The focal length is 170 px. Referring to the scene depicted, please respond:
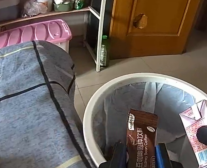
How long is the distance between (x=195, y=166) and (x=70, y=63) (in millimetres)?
434

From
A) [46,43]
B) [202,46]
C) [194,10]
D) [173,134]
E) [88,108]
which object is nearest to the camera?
[88,108]

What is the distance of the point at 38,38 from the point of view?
898mm

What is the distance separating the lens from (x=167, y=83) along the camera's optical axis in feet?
1.053

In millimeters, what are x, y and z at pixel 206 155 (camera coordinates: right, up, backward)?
(104, -73, -136)

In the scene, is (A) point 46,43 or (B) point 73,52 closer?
(A) point 46,43

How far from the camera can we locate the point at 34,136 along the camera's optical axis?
20.2 centimetres

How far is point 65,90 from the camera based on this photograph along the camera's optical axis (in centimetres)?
31.5

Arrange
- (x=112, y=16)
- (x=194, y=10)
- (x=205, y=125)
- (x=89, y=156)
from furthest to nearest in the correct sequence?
(x=194, y=10) > (x=112, y=16) > (x=89, y=156) > (x=205, y=125)

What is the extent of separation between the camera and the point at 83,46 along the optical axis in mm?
1477

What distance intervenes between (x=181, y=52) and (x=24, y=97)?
1.592m

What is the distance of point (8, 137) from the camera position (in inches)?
7.76

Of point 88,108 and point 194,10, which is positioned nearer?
point 88,108

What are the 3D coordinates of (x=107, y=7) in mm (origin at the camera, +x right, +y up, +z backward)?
(6, 562, -1145)

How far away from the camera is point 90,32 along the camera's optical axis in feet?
4.380

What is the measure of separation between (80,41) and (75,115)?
128.7 centimetres

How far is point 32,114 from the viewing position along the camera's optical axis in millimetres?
230

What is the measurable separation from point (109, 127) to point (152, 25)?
3.820 feet

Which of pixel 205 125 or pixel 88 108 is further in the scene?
pixel 88 108

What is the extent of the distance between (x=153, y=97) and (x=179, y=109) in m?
0.063

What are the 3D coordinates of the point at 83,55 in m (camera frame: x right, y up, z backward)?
(-0.177, 0.241, -1.388)

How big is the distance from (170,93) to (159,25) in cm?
111.5

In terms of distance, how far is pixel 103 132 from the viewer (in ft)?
0.964
